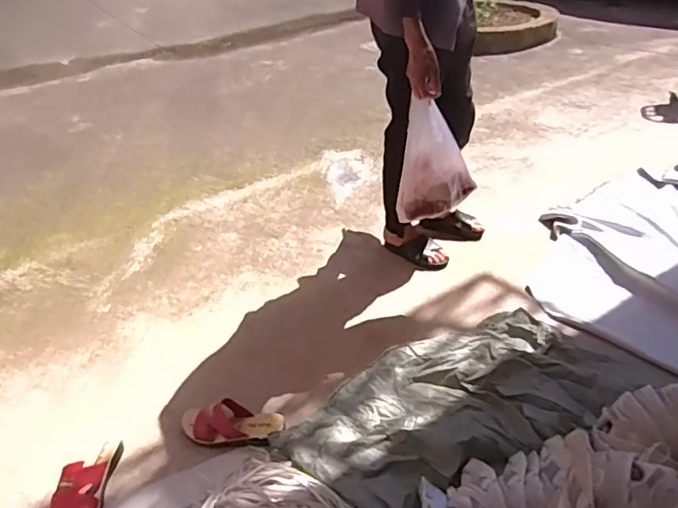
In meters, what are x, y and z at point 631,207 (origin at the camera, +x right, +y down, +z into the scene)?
(1.043, -0.165, 1.961)

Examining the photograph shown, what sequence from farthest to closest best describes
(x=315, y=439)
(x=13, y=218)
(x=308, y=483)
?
(x=13, y=218), (x=315, y=439), (x=308, y=483)

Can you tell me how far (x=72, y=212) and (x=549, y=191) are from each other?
1.794m

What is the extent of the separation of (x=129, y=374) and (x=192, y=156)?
4.405 ft

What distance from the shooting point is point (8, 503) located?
1.094 m

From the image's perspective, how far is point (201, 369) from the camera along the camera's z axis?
1338 millimetres

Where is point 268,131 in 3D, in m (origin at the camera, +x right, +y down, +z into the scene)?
(-0.354, -0.615, 2.755)

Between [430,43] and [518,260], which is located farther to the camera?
[518,260]

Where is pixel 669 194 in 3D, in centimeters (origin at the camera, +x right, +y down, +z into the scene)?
(123.1, -22.3, 204.7)

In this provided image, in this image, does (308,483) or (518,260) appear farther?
(518,260)

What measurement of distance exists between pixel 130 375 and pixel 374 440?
2.097 ft

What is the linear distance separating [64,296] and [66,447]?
57.1cm

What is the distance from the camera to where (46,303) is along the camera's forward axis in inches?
63.78

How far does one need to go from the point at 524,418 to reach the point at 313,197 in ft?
4.065

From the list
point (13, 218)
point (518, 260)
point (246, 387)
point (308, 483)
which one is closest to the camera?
point (308, 483)

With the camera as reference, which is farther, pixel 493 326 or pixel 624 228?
pixel 624 228

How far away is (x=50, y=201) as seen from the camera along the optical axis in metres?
2.173

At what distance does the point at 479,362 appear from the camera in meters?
1.242

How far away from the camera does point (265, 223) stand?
6.459ft

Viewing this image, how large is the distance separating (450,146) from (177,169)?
1447 millimetres

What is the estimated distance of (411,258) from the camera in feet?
5.620

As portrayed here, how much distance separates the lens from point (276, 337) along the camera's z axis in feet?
4.656

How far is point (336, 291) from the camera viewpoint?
1593mm
